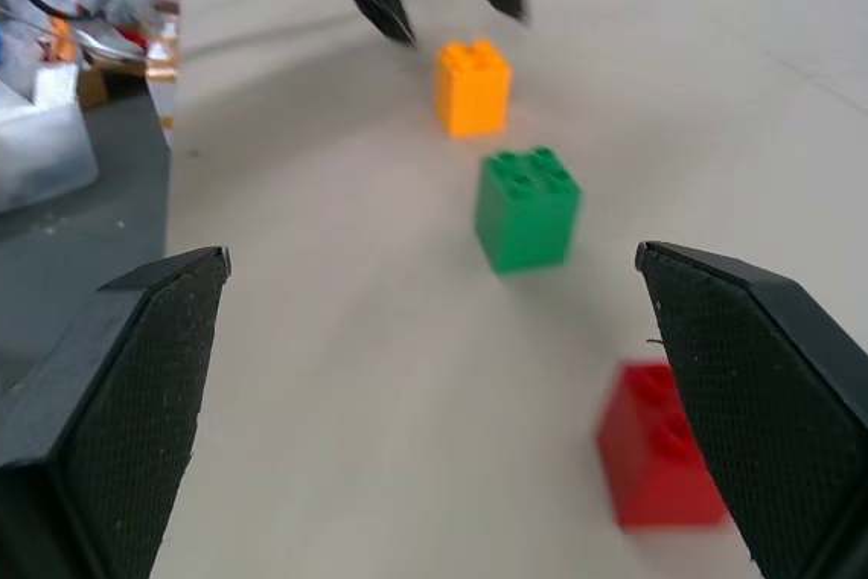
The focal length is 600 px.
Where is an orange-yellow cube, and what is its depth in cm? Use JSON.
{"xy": [472, 73], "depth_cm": 29.8}
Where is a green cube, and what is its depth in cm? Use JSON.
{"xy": [530, 198], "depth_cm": 22.2}
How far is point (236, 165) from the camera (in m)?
0.300
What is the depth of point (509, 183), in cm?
22.5
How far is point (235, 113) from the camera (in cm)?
33.7
